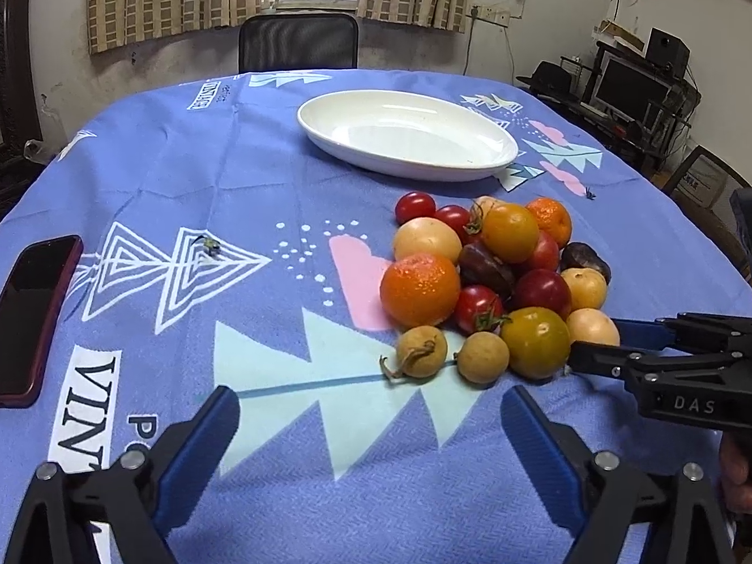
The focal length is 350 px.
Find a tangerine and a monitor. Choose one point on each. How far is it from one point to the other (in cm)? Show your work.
Tangerine: at (421, 287), depth ≈ 18.3 cm
Monitor: at (625, 91), depth ≈ 119.4 cm
Gap in the image plane ≈ 164.4 cm
Depth gap = 119.4 - 18.3 = 101.1 cm
Distance = √(gap in the image plane² + depth gap²) = √(164.4² + 101.1²) = 193.0 cm
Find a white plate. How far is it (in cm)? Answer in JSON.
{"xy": [398, 134], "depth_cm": 39.8}
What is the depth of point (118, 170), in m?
0.291
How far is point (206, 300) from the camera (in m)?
0.196
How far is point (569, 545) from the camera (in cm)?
11.0
